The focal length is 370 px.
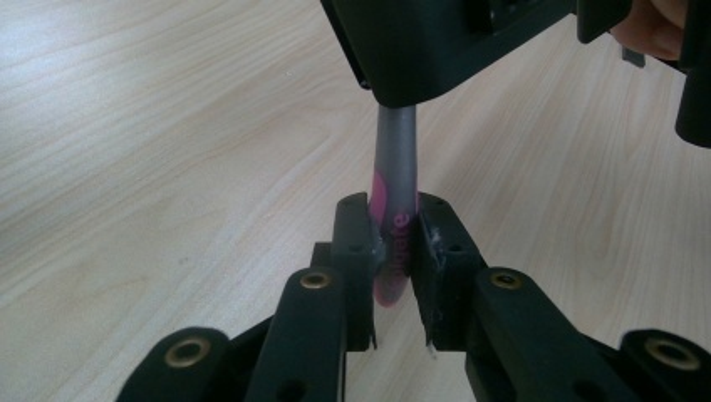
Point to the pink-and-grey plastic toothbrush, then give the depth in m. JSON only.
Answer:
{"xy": [394, 208], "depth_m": 0.081}

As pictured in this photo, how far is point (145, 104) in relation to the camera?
18.5 centimetres

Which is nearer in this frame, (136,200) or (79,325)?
(79,325)

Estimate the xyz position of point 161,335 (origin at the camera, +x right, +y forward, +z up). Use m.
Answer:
(-0.071, 0.132, -0.049)

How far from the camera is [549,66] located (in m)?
0.304

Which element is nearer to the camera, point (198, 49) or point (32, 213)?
point (32, 213)

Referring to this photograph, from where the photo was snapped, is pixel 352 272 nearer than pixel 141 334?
Yes

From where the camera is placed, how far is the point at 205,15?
0.770 ft

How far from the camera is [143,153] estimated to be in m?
0.170

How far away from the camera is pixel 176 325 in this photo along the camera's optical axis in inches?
5.30

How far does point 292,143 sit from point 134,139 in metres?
0.075

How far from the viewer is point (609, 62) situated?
13.21 inches

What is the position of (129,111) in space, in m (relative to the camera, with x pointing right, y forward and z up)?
(-0.113, 0.181, 0.045)

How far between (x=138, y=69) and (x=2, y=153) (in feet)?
0.243

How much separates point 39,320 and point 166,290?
1.59 inches

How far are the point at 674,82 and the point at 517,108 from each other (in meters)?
0.214

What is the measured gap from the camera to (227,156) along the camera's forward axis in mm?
180

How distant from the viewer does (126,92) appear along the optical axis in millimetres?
186
